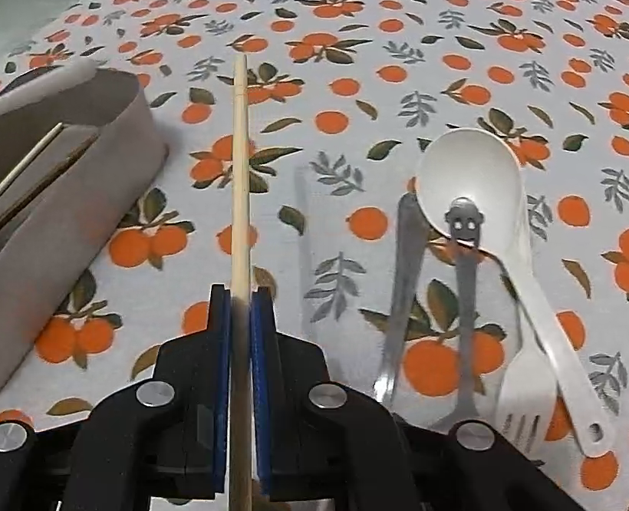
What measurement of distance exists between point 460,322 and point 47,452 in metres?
0.178

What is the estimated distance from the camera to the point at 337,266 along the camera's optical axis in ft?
0.753

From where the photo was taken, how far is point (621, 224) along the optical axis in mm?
228

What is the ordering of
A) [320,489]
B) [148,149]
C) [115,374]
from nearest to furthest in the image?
[320,489] < [115,374] < [148,149]

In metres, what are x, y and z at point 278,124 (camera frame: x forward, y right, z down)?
(0.293, -0.022, -0.083)

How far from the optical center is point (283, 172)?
0.881 feet

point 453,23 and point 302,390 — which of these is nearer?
point 302,390

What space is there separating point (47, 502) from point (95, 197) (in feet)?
0.629

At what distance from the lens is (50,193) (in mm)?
195

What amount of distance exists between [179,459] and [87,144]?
0.910 feet

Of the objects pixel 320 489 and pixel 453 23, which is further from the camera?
pixel 453 23

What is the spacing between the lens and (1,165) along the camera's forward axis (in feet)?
0.908

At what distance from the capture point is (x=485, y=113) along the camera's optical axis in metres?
0.287

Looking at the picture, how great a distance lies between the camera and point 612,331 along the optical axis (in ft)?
0.640

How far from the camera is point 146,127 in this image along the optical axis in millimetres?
249

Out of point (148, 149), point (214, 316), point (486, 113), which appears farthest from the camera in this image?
point (486, 113)

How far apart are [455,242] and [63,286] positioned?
7.89 inches

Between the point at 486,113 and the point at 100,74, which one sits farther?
the point at 486,113

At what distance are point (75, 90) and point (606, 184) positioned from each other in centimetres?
35.3

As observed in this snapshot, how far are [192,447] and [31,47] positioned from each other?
505 millimetres

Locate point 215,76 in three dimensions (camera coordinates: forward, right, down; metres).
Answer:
(0.333, -0.073, -0.135)

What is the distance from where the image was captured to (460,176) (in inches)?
9.21

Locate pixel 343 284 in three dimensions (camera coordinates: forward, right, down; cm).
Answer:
(22.4, 1.4, 1.4)
